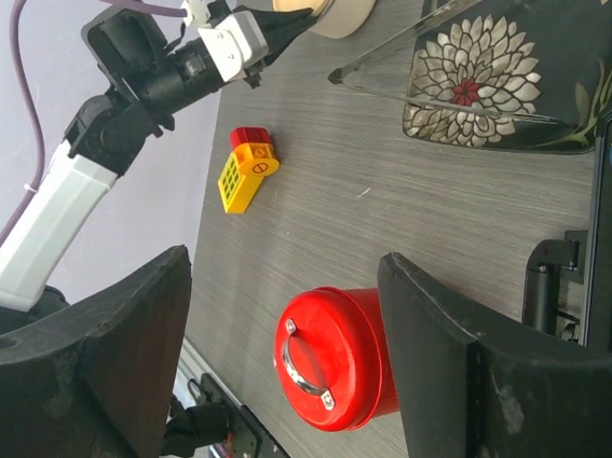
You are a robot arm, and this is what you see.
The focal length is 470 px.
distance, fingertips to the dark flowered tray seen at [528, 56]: 347 mm
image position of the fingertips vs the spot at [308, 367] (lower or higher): higher
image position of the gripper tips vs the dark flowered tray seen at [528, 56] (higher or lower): lower
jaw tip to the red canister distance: 216 mm
